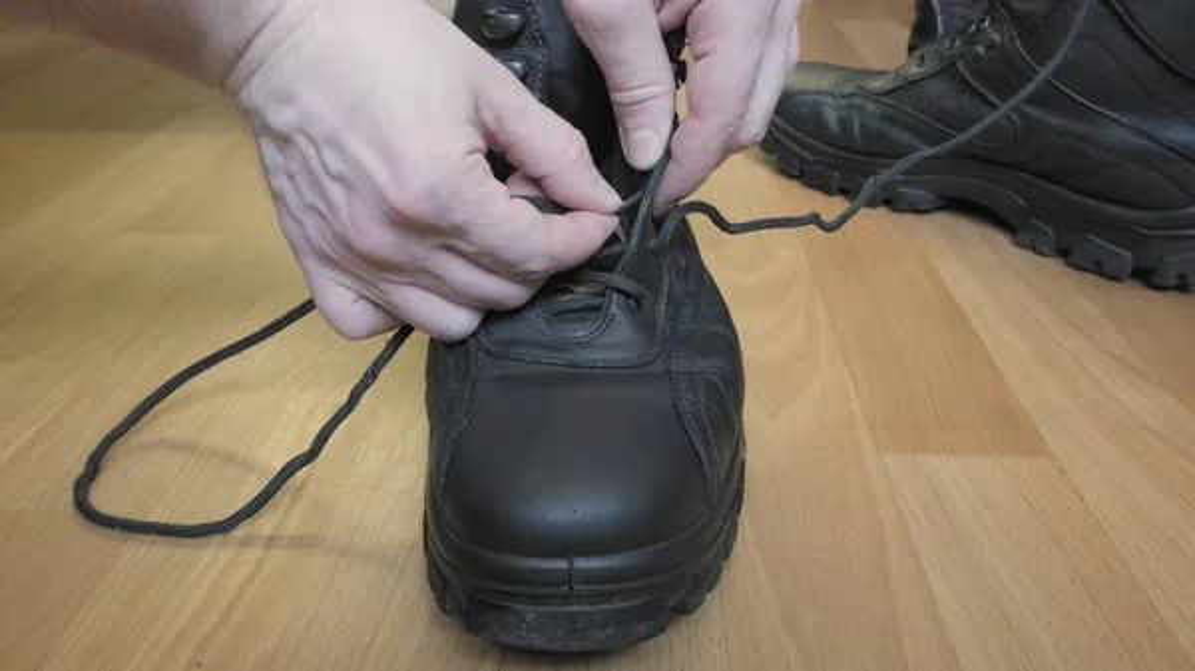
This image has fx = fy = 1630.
**Question:** Distance of the spot at (558, 58) from the lens?
(1) 655 mm (2) 327 mm (3) 82 mm (4) 164 mm
**Answer:** (1) 655 mm

**Question:** If you measured straight from the boot sole located at (576, 590) to the treaded outsole located at (580, 614) with a ruler, what would you get? (in millimeters) A rough figure will do.
**Answer:** 8 mm

**Question:** I want the one farther from the camera, the treaded outsole located at (580, 614) or the spot at (941, 443).
(1) the spot at (941, 443) (2) the treaded outsole located at (580, 614)
**Answer:** (1) the spot at (941, 443)

**Question:** please estimate depth for the spot at (467, 122)
(1) 559 mm (2) 185 mm (3) 387 mm (4) 267 mm
**Answer:** (1) 559 mm

**Question:** What distance separates the boot sole located at (576, 590) from the camera?
(1) 1095 mm (2) 152 mm (3) 567 mm (4) 294 mm
**Answer:** (3) 567 mm

**Question:** Determine whether the spot at (297, 218) is positioned at a distance of less than 400 mm from the camera.
(1) No (2) Yes
**Answer:** (1) No

